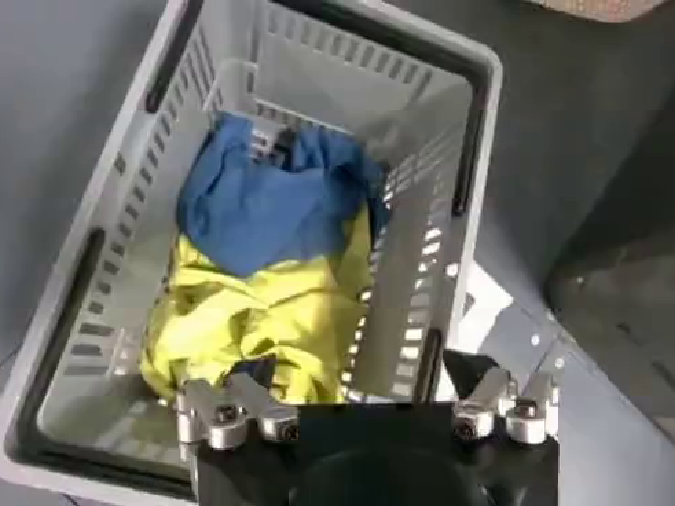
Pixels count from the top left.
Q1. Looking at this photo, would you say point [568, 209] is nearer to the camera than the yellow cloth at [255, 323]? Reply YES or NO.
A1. NO

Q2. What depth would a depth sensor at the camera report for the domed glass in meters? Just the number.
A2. no domed glass in this image

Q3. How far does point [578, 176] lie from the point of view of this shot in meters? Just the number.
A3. 0.707

